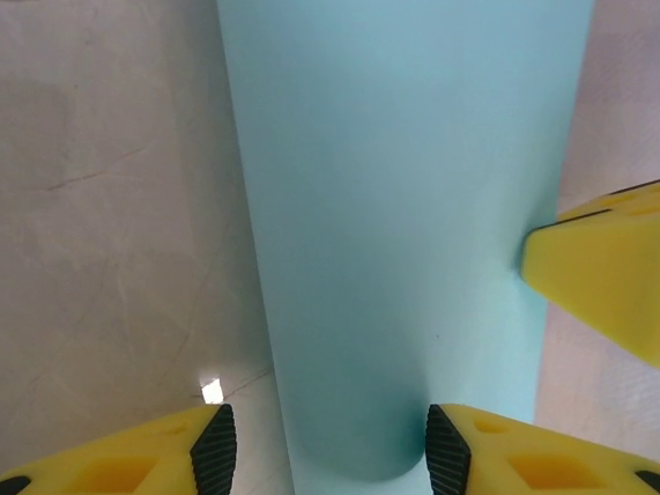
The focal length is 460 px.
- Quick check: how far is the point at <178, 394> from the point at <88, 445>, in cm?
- Somewhere around 2.4 centimetres.
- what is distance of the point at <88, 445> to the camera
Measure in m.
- Maybe 0.069 metres.
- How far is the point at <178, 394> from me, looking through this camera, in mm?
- Approximately 92 millimetres.
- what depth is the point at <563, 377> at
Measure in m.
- Estimated at 0.207 metres.
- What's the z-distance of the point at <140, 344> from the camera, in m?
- Looks like 0.086 metres.
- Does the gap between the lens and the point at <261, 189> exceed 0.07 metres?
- yes
